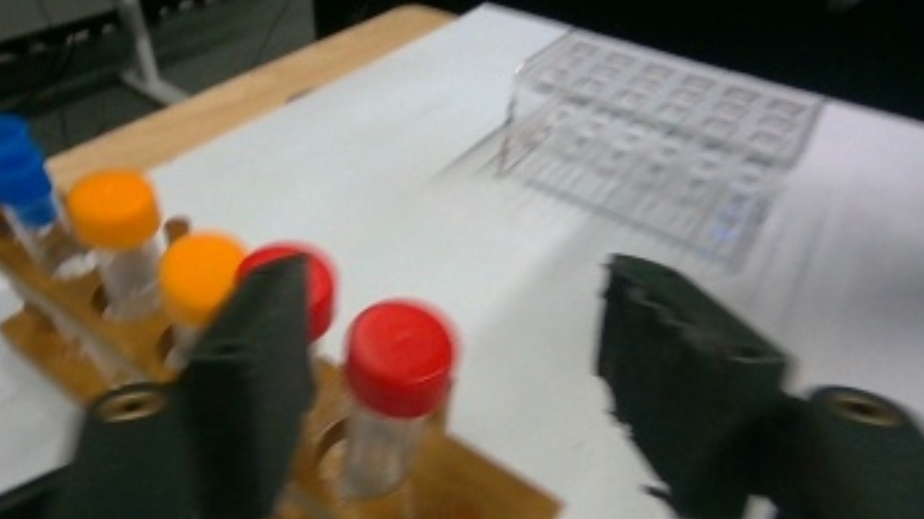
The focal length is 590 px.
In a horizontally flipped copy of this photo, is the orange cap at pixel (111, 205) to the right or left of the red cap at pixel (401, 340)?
Right.
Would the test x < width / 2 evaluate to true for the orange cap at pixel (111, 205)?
Yes.
